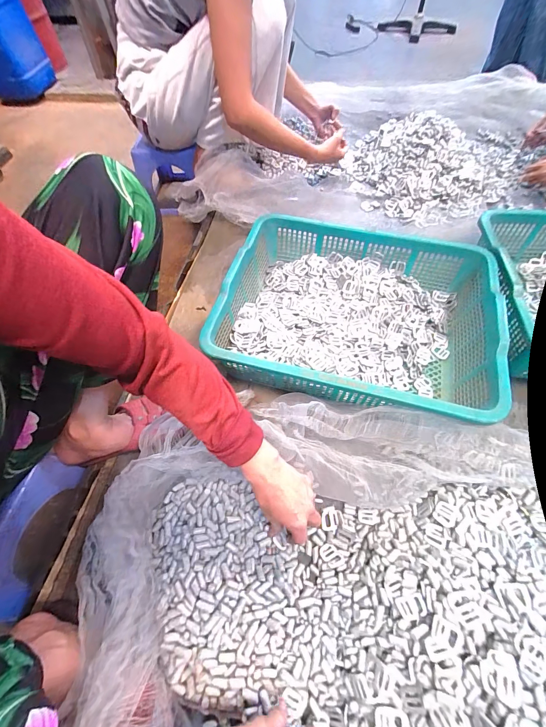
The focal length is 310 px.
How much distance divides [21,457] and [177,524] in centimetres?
22.0

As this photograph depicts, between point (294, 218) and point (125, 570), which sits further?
point (294, 218)

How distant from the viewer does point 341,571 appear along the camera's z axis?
0.432 metres

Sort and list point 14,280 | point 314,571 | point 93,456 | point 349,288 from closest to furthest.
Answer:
point 14,280 → point 314,571 → point 93,456 → point 349,288

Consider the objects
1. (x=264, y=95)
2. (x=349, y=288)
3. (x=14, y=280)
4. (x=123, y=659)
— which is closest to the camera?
(x=14, y=280)

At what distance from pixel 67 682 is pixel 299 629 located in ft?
0.842

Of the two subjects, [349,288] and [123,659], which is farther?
[349,288]

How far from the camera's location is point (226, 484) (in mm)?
469

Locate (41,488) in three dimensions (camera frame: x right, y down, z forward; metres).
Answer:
(-0.360, 0.195, 0.478)

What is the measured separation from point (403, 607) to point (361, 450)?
18.9 cm

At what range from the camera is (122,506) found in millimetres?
380

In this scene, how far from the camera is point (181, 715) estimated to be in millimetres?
359

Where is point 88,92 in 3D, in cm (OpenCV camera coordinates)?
(-101.4, -148.9, 168.6)

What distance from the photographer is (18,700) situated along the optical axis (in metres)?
0.246

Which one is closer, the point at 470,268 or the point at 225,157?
the point at 470,268

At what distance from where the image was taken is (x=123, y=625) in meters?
0.317

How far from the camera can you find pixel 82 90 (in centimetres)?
168.1

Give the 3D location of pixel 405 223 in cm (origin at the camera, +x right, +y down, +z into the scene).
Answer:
(37.5, -39.8, 87.1)

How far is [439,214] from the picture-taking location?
869 mm

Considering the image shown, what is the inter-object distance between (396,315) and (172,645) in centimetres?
63.1

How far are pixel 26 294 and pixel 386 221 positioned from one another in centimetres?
92.7

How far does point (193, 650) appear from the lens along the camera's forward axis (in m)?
0.377

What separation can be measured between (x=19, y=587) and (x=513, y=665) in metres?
0.630
